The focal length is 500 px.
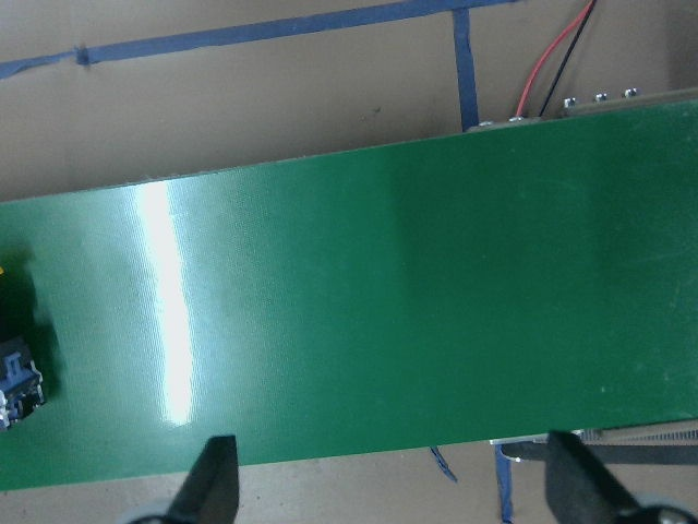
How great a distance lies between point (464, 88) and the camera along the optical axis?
0.306m

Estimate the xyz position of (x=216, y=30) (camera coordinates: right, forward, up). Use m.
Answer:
(-0.086, 0.313, 0.142)

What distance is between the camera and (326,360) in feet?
0.832

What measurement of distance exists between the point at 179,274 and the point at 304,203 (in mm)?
74

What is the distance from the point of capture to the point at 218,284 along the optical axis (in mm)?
255

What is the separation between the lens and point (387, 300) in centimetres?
25.0

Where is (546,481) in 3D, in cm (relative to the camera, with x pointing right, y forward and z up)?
(5.6, 14.6, -6.5)

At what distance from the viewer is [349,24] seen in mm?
308

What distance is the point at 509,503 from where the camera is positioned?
0.327 m

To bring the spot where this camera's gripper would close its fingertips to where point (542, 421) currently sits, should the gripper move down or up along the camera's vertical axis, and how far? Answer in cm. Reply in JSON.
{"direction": "down", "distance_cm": 2.0}

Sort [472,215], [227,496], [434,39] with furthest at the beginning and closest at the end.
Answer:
[434,39] → [472,215] → [227,496]

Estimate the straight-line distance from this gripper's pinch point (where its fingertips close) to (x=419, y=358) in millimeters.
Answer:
94

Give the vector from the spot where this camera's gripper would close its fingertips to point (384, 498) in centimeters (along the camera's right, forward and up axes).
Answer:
(0.8, 17.2, -9.8)

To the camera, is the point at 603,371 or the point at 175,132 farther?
the point at 175,132

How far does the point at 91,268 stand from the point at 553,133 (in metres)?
0.238

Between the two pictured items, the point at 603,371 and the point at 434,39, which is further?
the point at 434,39

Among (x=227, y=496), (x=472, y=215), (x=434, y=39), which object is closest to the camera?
(x=227, y=496)

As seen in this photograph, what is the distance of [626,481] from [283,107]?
1.062 ft

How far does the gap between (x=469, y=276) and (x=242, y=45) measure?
20.0cm

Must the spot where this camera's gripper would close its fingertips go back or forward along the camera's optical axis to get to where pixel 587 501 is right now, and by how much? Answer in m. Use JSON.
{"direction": "back", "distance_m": 0.040}

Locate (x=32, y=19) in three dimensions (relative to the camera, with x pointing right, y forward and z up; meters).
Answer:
(-0.206, 0.319, 0.153)

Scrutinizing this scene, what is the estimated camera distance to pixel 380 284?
0.250 meters

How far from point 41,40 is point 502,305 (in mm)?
325

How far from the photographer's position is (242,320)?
0.255 m

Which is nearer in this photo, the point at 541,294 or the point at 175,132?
the point at 541,294

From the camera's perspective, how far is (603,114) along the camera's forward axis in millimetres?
235

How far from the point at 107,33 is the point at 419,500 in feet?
1.184
